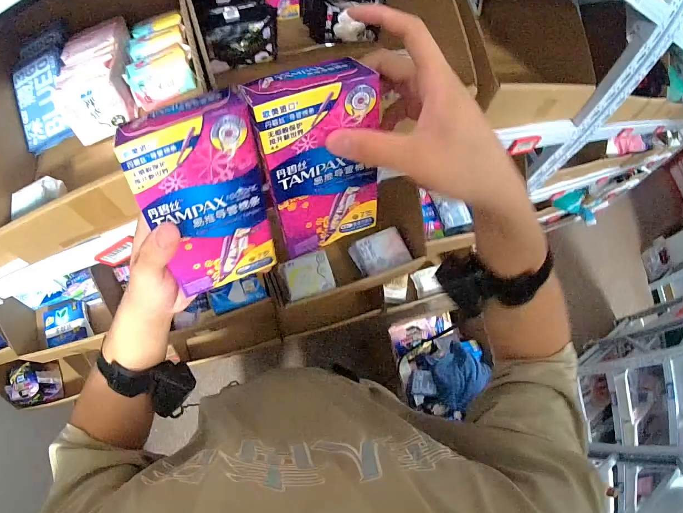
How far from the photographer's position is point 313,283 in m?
0.660

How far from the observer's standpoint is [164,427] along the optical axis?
1312 millimetres

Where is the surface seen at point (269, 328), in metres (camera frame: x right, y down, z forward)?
(-0.195, 0.198, 0.915)

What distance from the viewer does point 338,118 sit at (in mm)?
201

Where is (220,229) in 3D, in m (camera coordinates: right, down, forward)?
(-0.083, -0.019, 0.225)

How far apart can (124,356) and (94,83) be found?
341mm

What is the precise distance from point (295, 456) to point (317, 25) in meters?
0.599

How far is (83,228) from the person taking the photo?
1.054 feet

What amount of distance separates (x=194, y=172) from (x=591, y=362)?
242.8 centimetres

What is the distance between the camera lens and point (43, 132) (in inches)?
13.36

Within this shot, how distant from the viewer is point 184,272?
23.5 centimetres

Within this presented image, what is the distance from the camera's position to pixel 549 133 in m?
0.534

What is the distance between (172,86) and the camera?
403mm

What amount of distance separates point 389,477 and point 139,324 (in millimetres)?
241

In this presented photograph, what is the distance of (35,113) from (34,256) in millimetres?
226

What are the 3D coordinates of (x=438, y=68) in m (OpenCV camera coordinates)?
(0.062, -0.114, 0.181)

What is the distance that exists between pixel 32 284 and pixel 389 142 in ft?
2.538

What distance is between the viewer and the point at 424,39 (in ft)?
0.584
